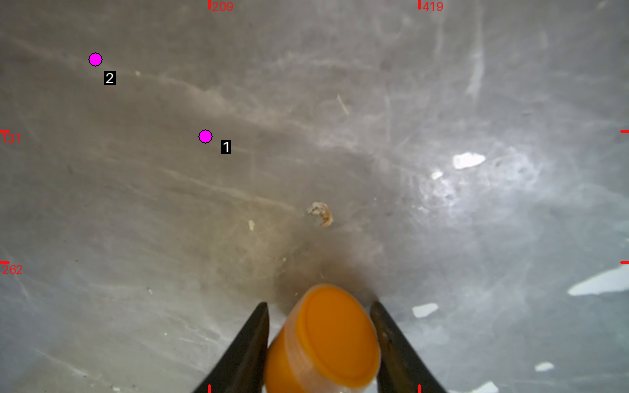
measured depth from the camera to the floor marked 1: 7.8 centimeters
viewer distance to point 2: 7.5 centimeters
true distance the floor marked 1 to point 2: 4.3 centimeters
